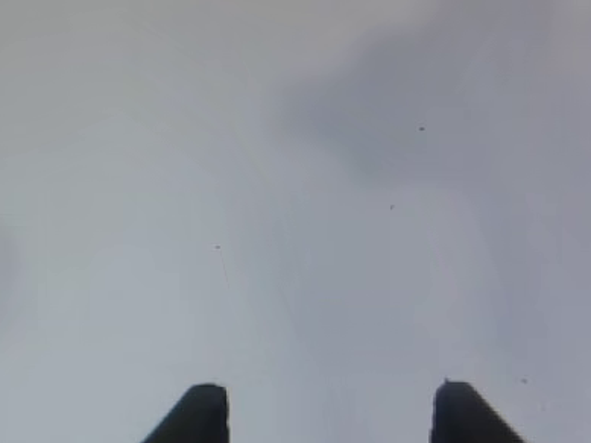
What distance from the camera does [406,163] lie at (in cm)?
34.7

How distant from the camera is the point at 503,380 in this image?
13.34 inches

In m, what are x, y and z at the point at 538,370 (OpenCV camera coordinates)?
(0.112, 0.069, 0.341)

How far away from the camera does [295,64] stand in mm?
348

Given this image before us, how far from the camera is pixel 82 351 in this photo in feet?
1.052

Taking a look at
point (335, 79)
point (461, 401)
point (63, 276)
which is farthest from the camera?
point (335, 79)

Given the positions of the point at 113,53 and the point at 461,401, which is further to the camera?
the point at 113,53

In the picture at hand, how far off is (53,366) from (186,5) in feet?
0.559

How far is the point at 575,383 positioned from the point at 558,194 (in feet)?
0.290

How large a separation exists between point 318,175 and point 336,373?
3.56 inches

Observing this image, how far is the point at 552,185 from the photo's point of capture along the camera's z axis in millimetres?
354

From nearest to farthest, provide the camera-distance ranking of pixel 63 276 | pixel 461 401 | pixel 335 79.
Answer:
pixel 461 401 → pixel 63 276 → pixel 335 79

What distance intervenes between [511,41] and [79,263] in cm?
22.6

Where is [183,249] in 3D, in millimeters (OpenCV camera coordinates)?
(-50, 12, 331)

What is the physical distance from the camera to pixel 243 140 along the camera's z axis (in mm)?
341

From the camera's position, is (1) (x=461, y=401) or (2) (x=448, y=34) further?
(2) (x=448, y=34)

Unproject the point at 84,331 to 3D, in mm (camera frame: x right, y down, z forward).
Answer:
(-90, 47, 322)

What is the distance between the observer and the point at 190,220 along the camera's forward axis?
0.333 meters

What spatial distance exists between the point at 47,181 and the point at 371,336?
15.7 centimetres

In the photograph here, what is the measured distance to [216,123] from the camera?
0.340 m

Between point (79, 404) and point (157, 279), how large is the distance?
61mm

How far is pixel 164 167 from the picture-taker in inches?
13.20
